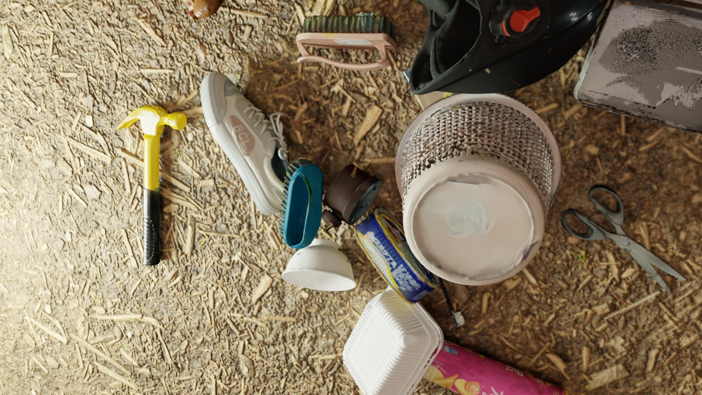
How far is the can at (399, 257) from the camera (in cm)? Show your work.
Edge pixels: (366, 216), (424, 296)
Actual size parallel to the image plane ≈ 14.8 cm
Apparent size = sqrt((424 - 366)^2 + (296 - 216)^2) = 99 px
Focal length ≈ 500 px
Depth = focal length * actual size / apparent size = 500 * 14.8 / 99 = 74.7 cm
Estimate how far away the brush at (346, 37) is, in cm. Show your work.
Edge pixels: (296, 41), (395, 41)
Actual size parallel to the image plane ≈ 14.1 cm
Apparent size = 395 - 296 = 99 px
Depth = focal length * actual size / apparent size = 500 * 14.1 / 99 = 71.2 cm
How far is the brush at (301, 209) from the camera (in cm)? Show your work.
Edge pixels: (307, 159), (296, 249)
Actual size parallel to the image plane ≈ 13.4 cm
Apparent size = sqrt((307 - 296)^2 + (249 - 159)^2) = 91 px
Depth = focal length * actual size / apparent size = 500 * 13.4 / 91 = 73.6 cm
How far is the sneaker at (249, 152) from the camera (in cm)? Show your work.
Edge pixels: (201, 82), (280, 208)
Actual size parallel to the image plane ≈ 23.1 cm
Apparent size = sqrt((280 - 201)^2 + (208 - 82)^2) = 149 px
Depth = focal length * actual size / apparent size = 500 * 23.1 / 149 = 77.5 cm
